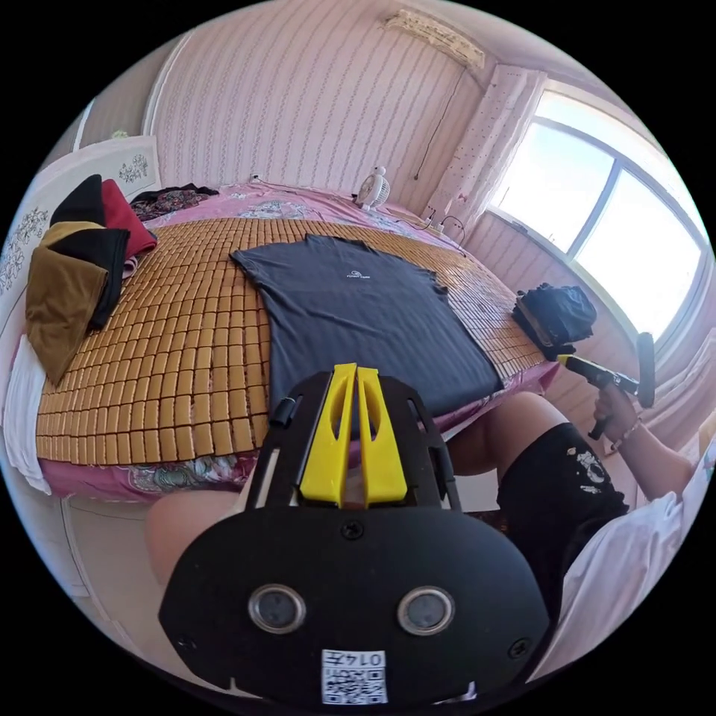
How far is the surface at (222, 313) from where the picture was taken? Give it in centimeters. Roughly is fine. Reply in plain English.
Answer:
From the viewpoint of this photo, the surface at (222, 313) is 28 cm away.
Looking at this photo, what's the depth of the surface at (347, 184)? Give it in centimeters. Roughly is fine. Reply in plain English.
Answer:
The surface at (347, 184) sits 135 cm from the camera.
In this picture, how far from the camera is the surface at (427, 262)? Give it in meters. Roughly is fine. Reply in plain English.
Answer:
The surface at (427, 262) sits 0.71 m from the camera.
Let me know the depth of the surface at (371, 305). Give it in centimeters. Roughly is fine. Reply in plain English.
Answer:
The surface at (371, 305) is at a depth of 40 cm.
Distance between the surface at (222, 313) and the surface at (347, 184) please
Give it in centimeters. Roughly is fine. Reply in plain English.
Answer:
The direct distance between the surface at (222, 313) and the surface at (347, 184) works out to 177 cm.
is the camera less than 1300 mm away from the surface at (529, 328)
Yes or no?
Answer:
Yes
